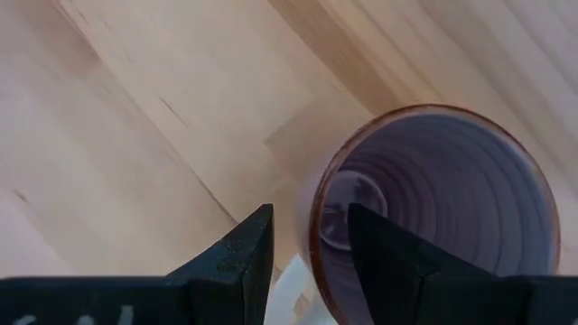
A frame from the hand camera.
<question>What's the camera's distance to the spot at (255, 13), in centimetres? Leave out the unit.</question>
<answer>20.0</answer>
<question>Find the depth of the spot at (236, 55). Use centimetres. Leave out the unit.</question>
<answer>19.6</answer>
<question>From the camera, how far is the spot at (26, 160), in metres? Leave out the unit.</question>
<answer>0.178</answer>
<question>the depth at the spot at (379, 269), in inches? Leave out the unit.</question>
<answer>3.1</answer>
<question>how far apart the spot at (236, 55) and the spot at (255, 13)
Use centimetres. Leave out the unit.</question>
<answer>3.3</answer>
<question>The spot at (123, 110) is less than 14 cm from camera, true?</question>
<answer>no</answer>
